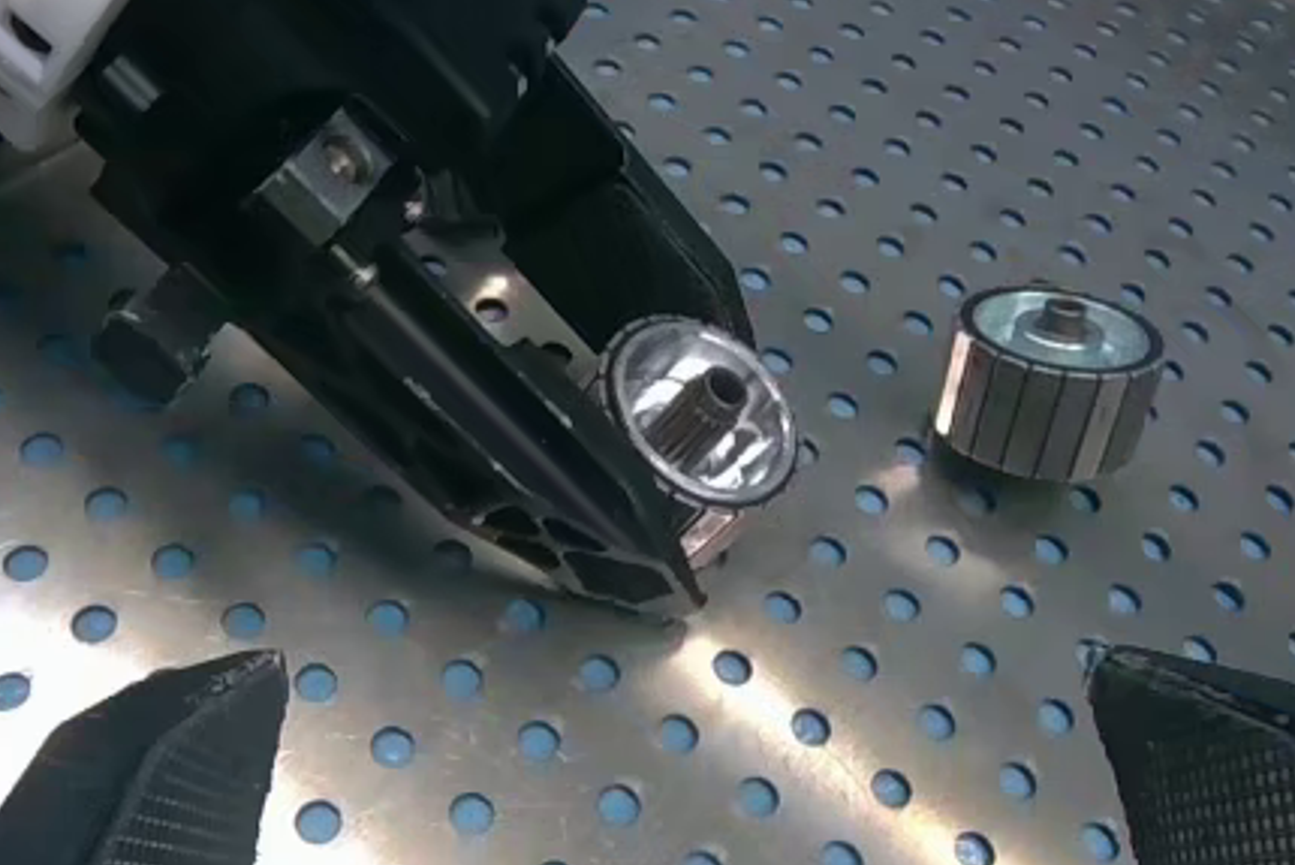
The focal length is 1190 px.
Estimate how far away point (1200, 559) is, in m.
0.236
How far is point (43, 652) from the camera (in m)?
0.180
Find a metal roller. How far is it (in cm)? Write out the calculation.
Position in the image: (1052, 369)
Edge pixels: (949, 359), (1147, 410)
Apparent span = sqrt((1147 - 949)**2 + (410 - 359)**2) = 204 px
Physical span ~ 3.6 cm
Depth = focal length * physical span / apparent span = 1190 * 3.6 / 204 = 21.0 cm
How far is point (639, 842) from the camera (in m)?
0.181
